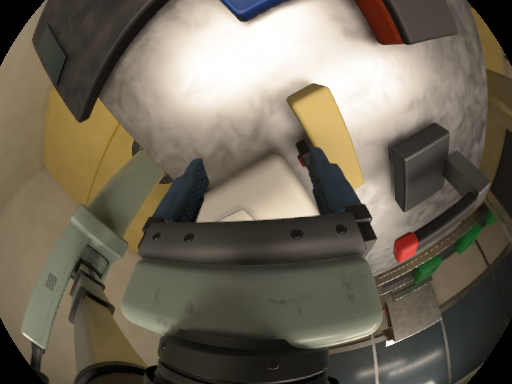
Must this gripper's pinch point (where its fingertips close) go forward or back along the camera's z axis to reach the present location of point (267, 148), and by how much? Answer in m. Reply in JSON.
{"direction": "forward", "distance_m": 0.112}

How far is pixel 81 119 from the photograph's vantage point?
18.3cm

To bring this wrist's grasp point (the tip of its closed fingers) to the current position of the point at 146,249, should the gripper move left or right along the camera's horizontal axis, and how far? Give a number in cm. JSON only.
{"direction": "left", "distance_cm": 4.8}

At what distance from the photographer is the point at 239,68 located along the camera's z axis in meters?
0.187

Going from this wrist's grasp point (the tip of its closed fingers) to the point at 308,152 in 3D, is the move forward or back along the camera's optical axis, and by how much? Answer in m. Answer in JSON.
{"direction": "forward", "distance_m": 0.052}

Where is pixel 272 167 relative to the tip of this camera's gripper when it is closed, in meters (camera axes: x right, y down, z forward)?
(0.024, -0.012, 0.096)

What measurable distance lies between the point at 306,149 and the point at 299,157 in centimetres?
1.8

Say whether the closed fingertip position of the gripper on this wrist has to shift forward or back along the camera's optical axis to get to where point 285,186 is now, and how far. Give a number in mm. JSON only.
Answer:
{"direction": "forward", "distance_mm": 115}

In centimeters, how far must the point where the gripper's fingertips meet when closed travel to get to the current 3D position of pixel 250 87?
13.0

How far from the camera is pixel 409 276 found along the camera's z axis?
120.9 cm

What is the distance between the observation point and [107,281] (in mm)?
1662

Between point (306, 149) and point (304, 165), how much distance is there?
0.027 meters

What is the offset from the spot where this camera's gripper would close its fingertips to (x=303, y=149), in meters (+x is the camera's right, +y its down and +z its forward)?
(0.061, -0.031, 0.061)

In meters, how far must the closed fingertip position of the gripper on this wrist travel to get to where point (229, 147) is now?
0.130

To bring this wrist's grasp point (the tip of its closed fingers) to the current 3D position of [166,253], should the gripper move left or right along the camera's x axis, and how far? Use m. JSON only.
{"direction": "left", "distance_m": 0.036}

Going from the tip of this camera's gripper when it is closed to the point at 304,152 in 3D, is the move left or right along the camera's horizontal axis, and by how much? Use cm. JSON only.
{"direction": "right", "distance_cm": 6.1}

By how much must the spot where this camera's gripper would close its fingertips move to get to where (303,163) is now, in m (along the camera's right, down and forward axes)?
(0.065, -0.015, 0.075)

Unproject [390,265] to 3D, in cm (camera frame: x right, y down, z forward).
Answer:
(61.7, 33.7, 56.8)

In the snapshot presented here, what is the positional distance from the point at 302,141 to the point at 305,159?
3.6 centimetres

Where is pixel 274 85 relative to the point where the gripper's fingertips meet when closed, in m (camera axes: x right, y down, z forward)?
(0.025, -0.121, 0.050)
